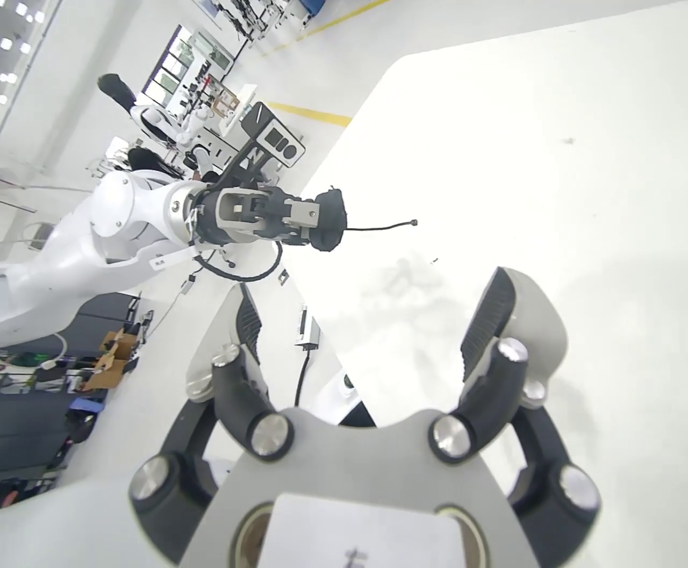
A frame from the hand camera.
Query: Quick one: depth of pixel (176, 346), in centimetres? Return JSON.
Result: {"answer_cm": 259.5}
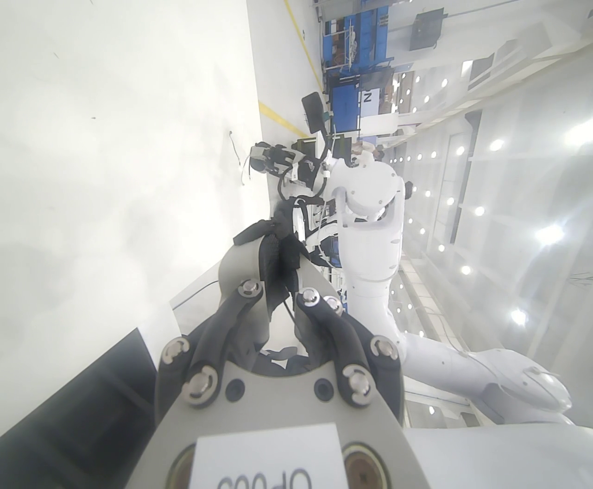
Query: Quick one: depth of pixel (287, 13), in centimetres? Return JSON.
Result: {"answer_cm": 255.3}
